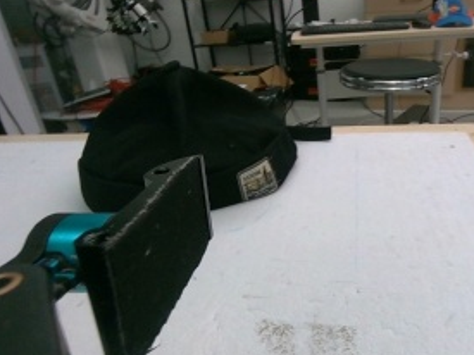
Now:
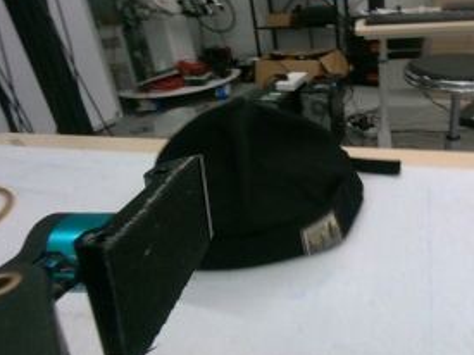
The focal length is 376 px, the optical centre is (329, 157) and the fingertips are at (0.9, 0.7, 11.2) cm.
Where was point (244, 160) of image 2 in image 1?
[180, 115]
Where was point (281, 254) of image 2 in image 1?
[223, 200]
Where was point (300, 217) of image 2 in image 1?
[237, 163]
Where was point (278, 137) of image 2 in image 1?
[213, 100]
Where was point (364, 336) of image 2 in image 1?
[298, 250]
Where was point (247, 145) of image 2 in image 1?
[183, 102]
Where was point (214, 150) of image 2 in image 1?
[150, 112]
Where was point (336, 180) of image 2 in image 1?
[271, 135]
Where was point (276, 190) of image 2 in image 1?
[213, 141]
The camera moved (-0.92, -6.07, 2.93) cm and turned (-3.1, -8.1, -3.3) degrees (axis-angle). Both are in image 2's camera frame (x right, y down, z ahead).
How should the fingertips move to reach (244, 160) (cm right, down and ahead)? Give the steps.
In image 1: (180, 115)
Lens distortion: small
Corrected for the turn = (180, 115) rotated by (3.1, 8.1, 3.3) degrees = (241, 90)
Disparity in y = 90 - 160 = -70 px
Pixels from centre = 90 - 157 = -67 px
Depth = (focal length · move down - pixels from centre · move ahead) / disparity = (376 · (-6.07) - (-67) · 2.93) / (-70) = (-2282.32 - (-196.31)) / (-70) = -2086.01 / (-70) = 29.8 cm
Right of the camera = (x - centre x) · depth / focal length = (244 - 329) · 29.8 / 376 = -6.7 cm
Down from the camera = (y - centre y) · depth / focal length = (160 - 157) · 29.8 / 376 = 0.2 cm
From the fingertips = (right, down, depth) - fingertips = (-6.7, 0.2, 29.8) - (0.9, 0.7, 11.2) = (-7.6, -0.5, 18.6) cm
If I closed now, would that point be between the fingertips? no
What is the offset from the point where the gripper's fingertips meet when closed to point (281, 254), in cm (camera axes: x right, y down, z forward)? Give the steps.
In image 1: (223, 200)
Lens distortion: small
Corrected for the turn = (223, 200) rotated by (3.1, 8.1, 3.3) degrees = (277, 174)
Disparity in y = 174 - 254 = -80 px
Pixels from centre = 174 - 157 = 17 px
Depth = (focal length · move down - pixels from centre · move ahead) / disparity = (376 · (-6.07) - 17 · 2.93) / (-80) = (-2282.32 - 49.81) / (-80) = -2332.13 / (-80) = 29.2 cm
Right of the camera = (x - centre x) · depth / focal length = (281 - 329) · 29.2 / 376 = -3.7 cm
Down from the camera = (y - centre y) · depth / focal length = (254 - 157) · 29.2 / 376 = 7.5 cm
From the fingertips = (right, down, depth) - fingertips = (-3.7, 7.5, 29.2) - (0.9, 0.7, 11.2) = (-4.6, 6.8, 18.0) cm
If I closed now, would that point be between the fingertips? no
